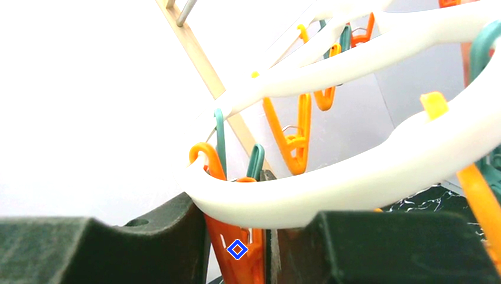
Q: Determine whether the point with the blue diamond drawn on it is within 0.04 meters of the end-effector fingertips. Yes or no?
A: no
